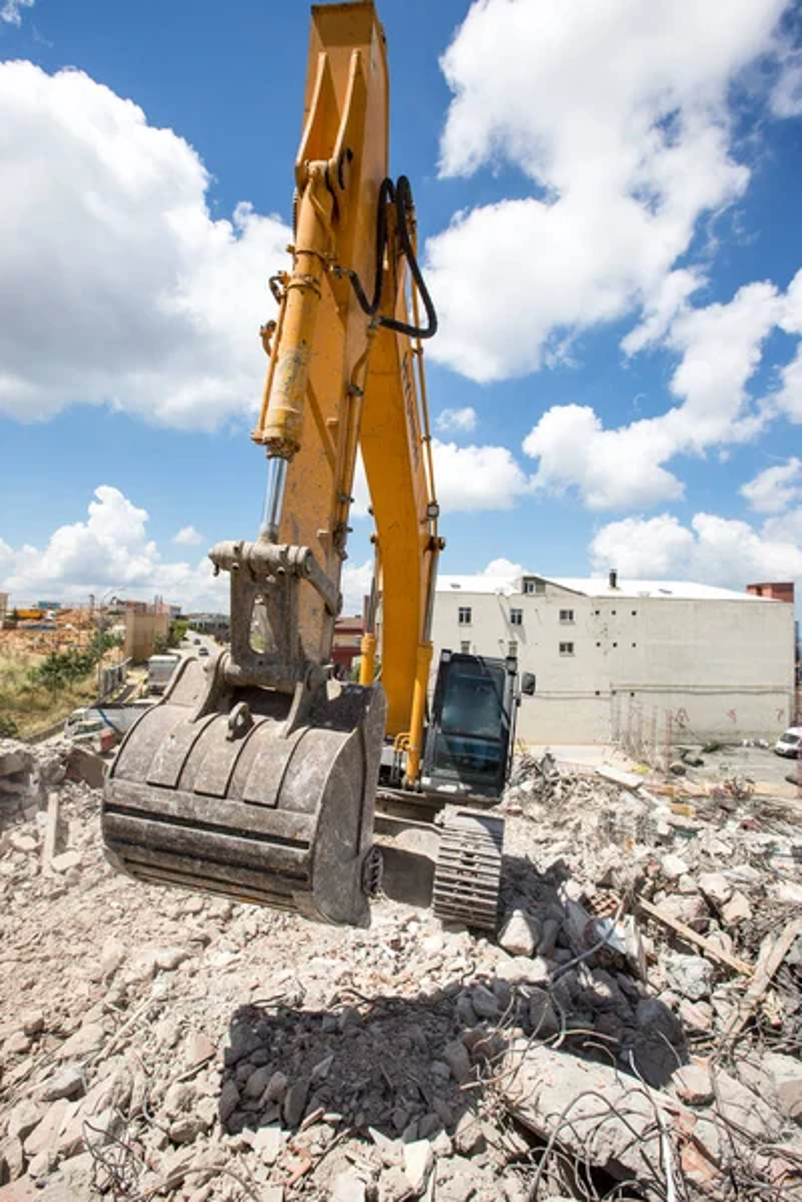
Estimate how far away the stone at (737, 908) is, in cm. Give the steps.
Opposite edges: (735, 891), (735, 924)
True size ≈ 33.1 cm
Apparent size = 924 - 891 = 33 px
Focal length ≈ 660 px
Distance = focal length × true size / apparent size = 660 × 33.1 / 33 = 662.0 cm
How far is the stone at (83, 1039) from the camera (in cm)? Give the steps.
Opposite edges: (63, 1059), (102, 1025)
True size ≈ 33.3 cm
Apparent size = √((102 - 63)² + (1059 - 1025)²) = 52 px
Distance = focal length × true size / apparent size = 660 × 33.3 / 52 = 422.7 cm
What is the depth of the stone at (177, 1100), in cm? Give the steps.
Opposite edges: (174, 1082), (173, 1118)
True size ≈ 19.9 cm
Apparent size = √((174 - 173)² + (1118 - 1082)²) = 36 px
Distance = focal length × true size / apparent size = 660 × 19.9 / 36 = 364.8 cm
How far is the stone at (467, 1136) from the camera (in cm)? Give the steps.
Opposite edges: (469, 1110), (469, 1156)
True size ≈ 24.7 cm
Apparent size = 1156 - 1110 = 46 px
Distance = focal length × true size / apparent size = 660 × 24.7 / 46 = 354.4 cm
